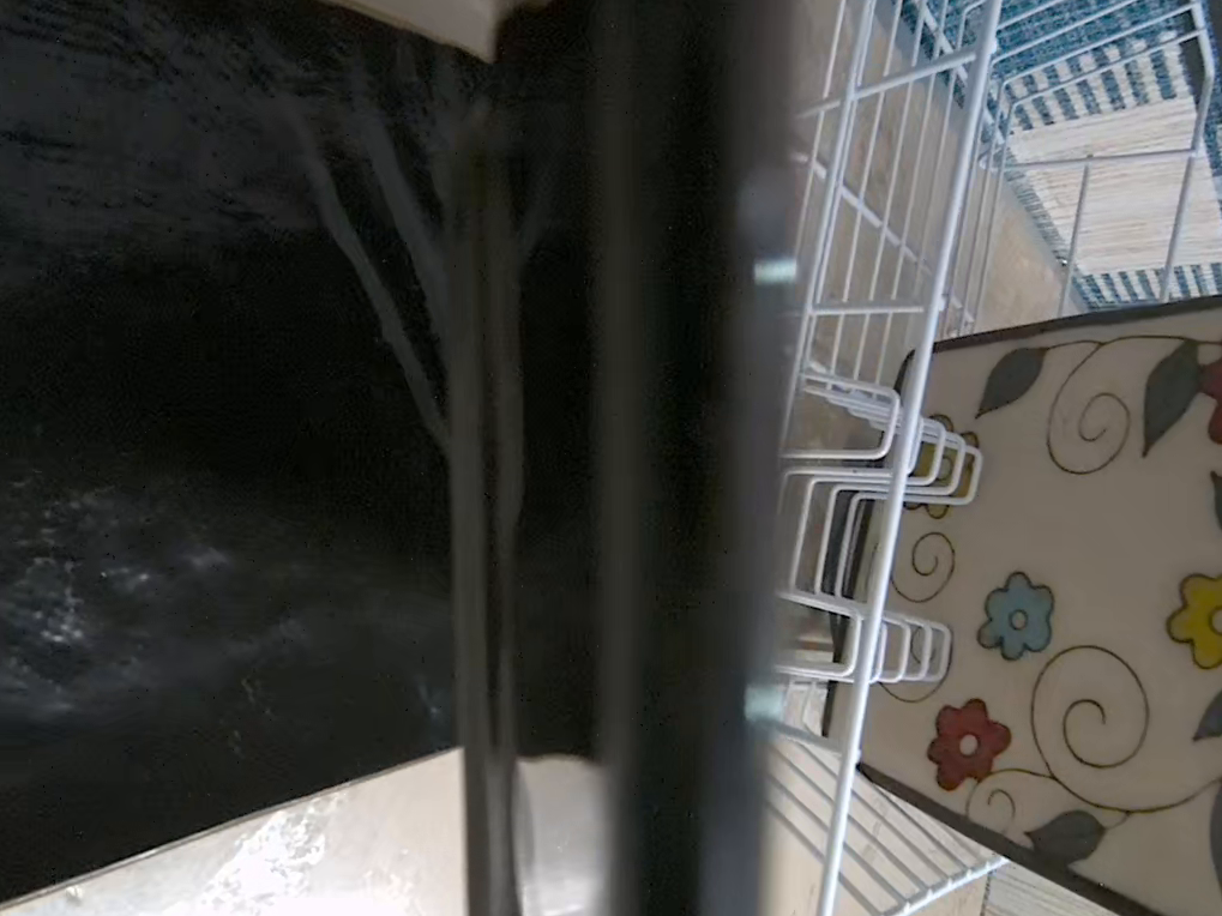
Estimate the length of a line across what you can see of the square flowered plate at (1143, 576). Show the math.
Actual size ≈ 21.5 cm
Edges: (1061, 883), (1178, 305)
Apparent size = √((1178 - 1061)² + (883 - 305)²) = 590 px
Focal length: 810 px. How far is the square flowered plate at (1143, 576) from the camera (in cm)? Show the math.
Distance = focal length · actual size / apparent size = 810 · 21.5 / 590 = 29.5 cm
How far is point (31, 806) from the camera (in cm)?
17.7
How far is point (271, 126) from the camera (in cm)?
19.8
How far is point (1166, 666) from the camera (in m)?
0.30
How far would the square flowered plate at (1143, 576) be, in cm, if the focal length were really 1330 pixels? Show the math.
Distance = focal length · actual size / apparent size = 1330 · 21.5 / 590 = 48.5 cm
